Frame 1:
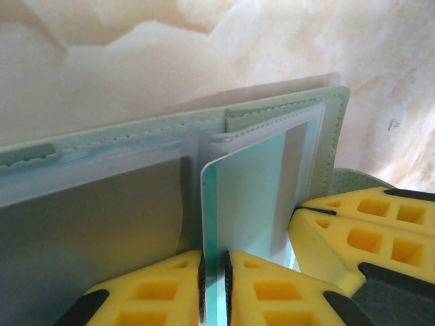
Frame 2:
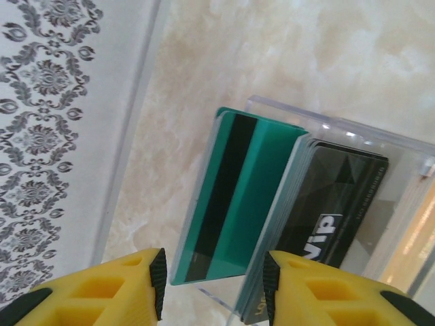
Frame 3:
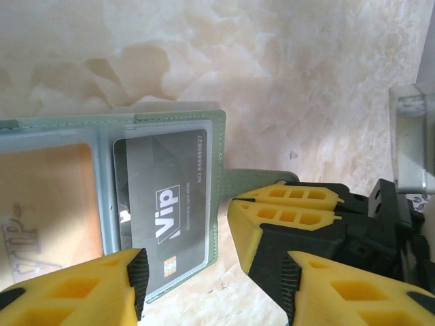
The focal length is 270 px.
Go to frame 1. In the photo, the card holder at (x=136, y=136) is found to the left of the gripper.
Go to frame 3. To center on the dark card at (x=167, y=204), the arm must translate left.
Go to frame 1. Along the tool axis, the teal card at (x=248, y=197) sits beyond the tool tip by 7 millimetres.
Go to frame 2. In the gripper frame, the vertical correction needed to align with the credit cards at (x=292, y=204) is 13 millimetres up.
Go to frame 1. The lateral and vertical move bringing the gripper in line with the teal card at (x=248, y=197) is 11 millimetres right and 22 millimetres up.
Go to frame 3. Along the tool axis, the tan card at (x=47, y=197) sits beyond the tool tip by 17 millimetres.
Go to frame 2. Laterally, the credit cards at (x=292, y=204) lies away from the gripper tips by 29 millimetres right.
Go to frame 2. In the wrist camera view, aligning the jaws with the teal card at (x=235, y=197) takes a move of 9 millimetres right and 4 millimetres up.
